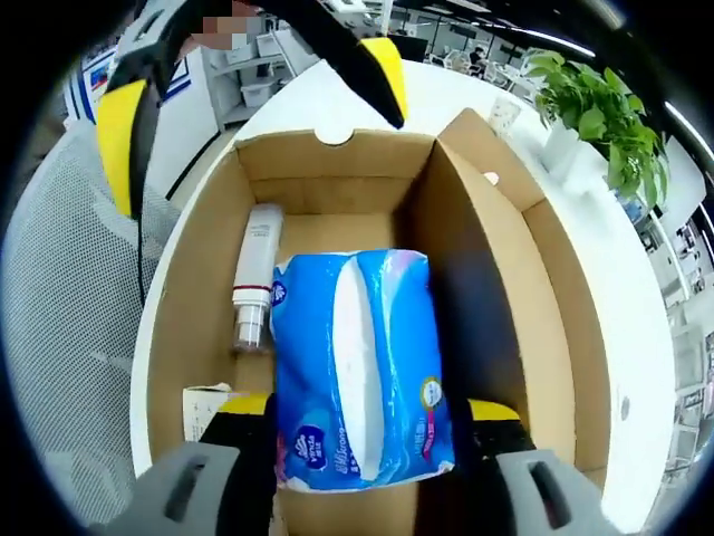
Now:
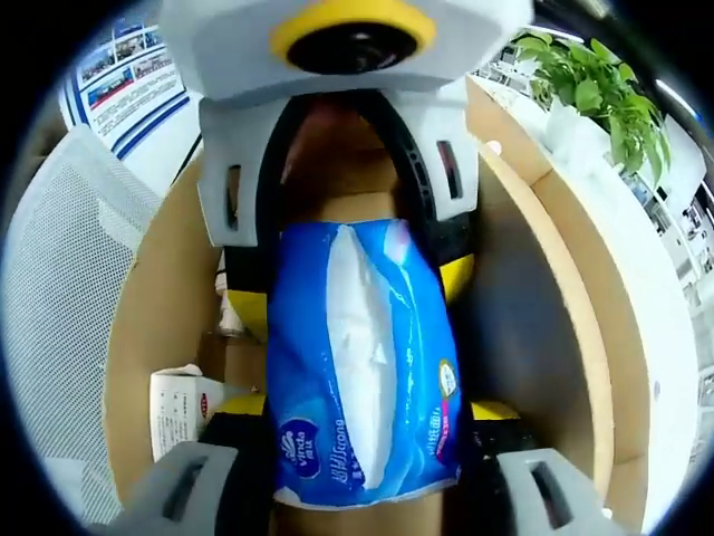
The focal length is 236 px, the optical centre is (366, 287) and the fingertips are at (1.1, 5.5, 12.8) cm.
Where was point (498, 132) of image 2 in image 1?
[495, 163]
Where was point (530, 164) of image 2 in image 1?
[523, 193]
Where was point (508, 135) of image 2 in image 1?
[504, 166]
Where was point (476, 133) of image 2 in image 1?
[475, 164]
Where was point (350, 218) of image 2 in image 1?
[353, 248]
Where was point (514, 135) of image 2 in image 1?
[511, 166]
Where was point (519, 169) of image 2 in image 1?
[512, 197]
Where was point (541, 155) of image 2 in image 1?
[534, 184]
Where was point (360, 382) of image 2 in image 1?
[359, 396]
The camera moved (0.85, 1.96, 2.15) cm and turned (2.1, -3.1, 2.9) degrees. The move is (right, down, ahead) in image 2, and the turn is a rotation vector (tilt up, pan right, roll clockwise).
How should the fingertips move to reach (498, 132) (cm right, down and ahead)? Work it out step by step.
In image 1: (495, 163)
Lens distortion: too large to triangulate
Depth ≈ 14.4 cm
Right of the camera ≈ 11.0 cm
Down from the camera ≈ -13.1 cm
Offset = (right, down, depth) − fingertips = (11.0, -13.1, 14.4) − (1.1, 5.5, 12.8) = (9.9, -18.6, 1.6) cm
Between the fingers? no
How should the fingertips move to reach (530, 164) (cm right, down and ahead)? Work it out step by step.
In image 1: (523, 193)
Lens distortion: too large to triangulate
Depth ≈ 16.7 cm
Right of the camera ≈ 16.1 cm
Down from the camera ≈ -12.1 cm
Offset = (right, down, depth) − fingertips = (16.1, -12.1, 16.7) − (1.1, 5.5, 12.8) = (15.0, -17.6, 3.9) cm
Between the fingers? no
